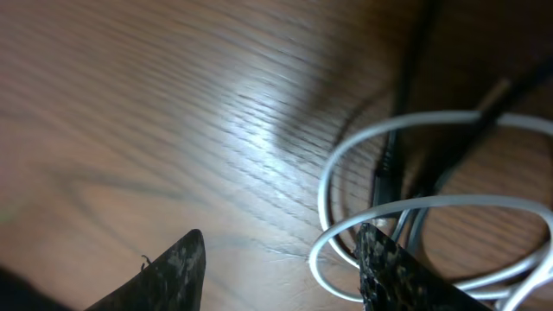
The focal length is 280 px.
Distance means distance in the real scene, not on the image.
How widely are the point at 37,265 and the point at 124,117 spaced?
204 mm

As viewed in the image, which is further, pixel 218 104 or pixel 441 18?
pixel 218 104

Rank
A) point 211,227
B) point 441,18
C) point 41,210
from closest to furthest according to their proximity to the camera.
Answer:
point 441,18
point 211,227
point 41,210

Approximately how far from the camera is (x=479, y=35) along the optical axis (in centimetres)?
8.7

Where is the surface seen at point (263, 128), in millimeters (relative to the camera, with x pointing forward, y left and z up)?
(122, 5, 11)

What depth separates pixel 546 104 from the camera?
0.089 m

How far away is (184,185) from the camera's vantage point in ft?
0.495

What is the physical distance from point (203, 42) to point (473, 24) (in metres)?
0.095

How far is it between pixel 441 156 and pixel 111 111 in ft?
0.504

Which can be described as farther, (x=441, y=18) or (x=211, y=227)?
(x=211, y=227)

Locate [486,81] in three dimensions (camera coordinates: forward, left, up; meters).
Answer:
(0.091, -0.070, 0.024)

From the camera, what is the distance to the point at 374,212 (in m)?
0.117

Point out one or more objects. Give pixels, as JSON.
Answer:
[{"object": "thin black cord", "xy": [399, 96]}, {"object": "coiled thin white cord", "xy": [467, 201]}]

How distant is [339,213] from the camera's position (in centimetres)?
13.0

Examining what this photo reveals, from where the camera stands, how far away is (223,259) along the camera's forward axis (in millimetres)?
168

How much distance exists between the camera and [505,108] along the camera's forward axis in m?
0.093

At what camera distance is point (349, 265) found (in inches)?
5.59

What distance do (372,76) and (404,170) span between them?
40 millimetres
